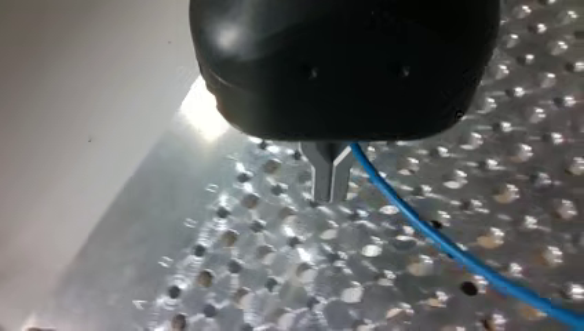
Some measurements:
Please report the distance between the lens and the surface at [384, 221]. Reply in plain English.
The camera is 17.6 centimeters from the surface at [384, 221].

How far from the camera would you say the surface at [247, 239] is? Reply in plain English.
Looks like 18.8 centimeters.

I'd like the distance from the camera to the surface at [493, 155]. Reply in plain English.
It's roughly 17.8 centimeters from the lens.

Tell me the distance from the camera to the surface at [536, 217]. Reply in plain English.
The surface at [536, 217] sits about 16.2 centimeters away.

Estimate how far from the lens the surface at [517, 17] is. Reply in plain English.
The surface at [517, 17] sits about 20.9 centimeters away.

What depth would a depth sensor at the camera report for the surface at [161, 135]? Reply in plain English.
It's roughly 23.2 centimeters from the lens.

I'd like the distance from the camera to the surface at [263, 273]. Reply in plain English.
It's roughly 17.8 centimeters from the lens.

